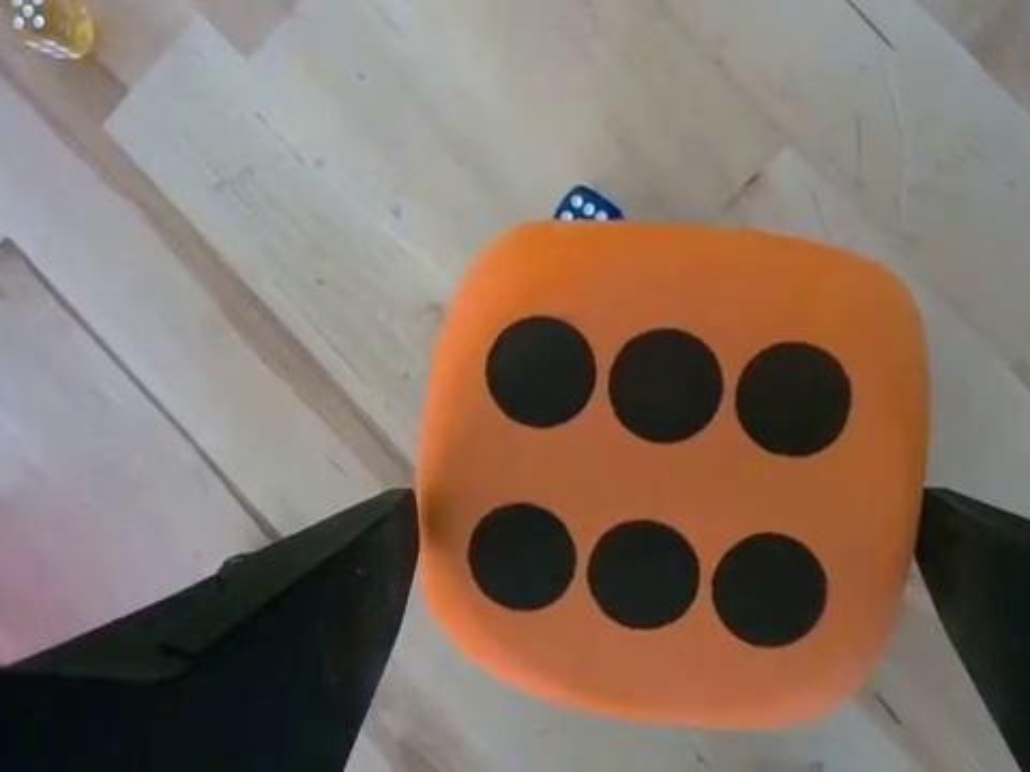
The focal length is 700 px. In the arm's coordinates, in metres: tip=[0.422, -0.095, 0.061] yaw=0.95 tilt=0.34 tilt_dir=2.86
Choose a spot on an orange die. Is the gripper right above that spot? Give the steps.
Orange die: pixel (666, 472)
Spot straight below the gripper: (671, 514)
Error right in the picture: about -0.001 m
Error up in the picture: about 0.008 m
Picture right, in the arm's axes = (cos(yaw), sin(yaw)) = (cos(0.95), sin(0.95)) = (0.582, 0.813)
Picture up, in the arm's axes = (-sin(yaw), cos(yaw)) = (-0.813, 0.582)
Move = error right * picture right + error up * picture up = -0.001 * (0.582, 0.813) + 0.008 * (-0.813, 0.582) = (-0.007, 0.004) m
Goal = tip + move = (0.422, -0.095) + (-0.007, 0.004) = (0.415, -0.091) m
Length of the move = sqrt((-0.007)^2 + 0.004^2) = 0.008 m
Lined up (within 0.02 m)? 0.008 < 0.02, so yes
